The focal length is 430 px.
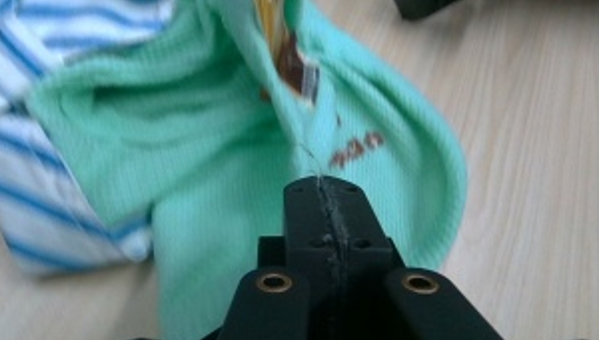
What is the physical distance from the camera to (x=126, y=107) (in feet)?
0.493

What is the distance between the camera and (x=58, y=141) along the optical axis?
0.424 ft

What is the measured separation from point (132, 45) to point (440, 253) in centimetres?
13.9

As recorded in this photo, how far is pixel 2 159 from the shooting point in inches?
4.77

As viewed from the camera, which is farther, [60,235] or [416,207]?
[416,207]

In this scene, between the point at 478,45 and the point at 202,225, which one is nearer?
the point at 202,225

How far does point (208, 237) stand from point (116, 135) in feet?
0.156

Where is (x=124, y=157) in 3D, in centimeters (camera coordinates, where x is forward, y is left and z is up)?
(14.0, 5.7, 0.4)

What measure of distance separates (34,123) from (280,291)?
0.101 m

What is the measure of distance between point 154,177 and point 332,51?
0.101m

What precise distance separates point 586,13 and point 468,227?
195 millimetres

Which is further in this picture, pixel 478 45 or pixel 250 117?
pixel 478 45

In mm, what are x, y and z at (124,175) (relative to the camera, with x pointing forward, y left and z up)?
(138, 57, -2)

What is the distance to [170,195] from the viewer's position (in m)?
0.139

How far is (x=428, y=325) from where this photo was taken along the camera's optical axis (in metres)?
0.061

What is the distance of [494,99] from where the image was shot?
0.740ft

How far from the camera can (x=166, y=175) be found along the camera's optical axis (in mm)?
138

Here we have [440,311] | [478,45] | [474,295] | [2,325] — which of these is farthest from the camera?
[478,45]

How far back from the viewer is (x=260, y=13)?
120mm

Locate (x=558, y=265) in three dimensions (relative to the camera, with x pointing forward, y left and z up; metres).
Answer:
(0.189, -0.111, -0.041)

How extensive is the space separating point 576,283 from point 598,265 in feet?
0.057

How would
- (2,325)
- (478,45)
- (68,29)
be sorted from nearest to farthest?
(2,325)
(68,29)
(478,45)

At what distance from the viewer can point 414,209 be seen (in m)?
0.182
